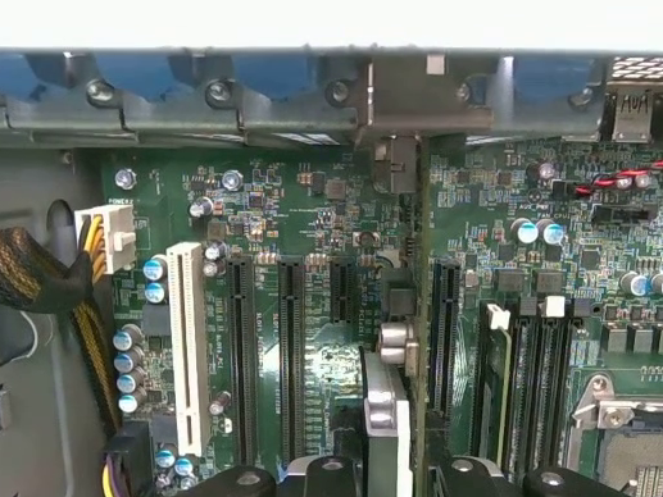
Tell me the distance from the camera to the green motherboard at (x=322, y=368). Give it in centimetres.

approx. 21.0 cm

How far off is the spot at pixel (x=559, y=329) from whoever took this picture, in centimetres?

approx. 19.7 cm

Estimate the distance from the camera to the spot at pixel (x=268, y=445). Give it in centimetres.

approx. 21.9 cm

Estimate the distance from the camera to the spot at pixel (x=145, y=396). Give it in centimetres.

approx. 21.6 cm

